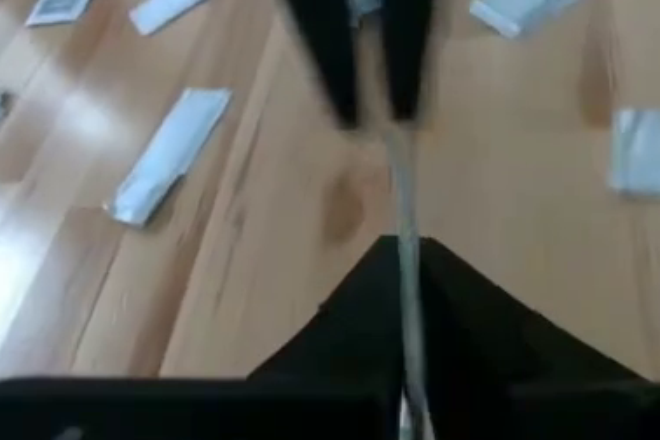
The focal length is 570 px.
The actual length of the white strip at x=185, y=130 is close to 8.7cm.
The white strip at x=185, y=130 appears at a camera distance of 30.4cm.
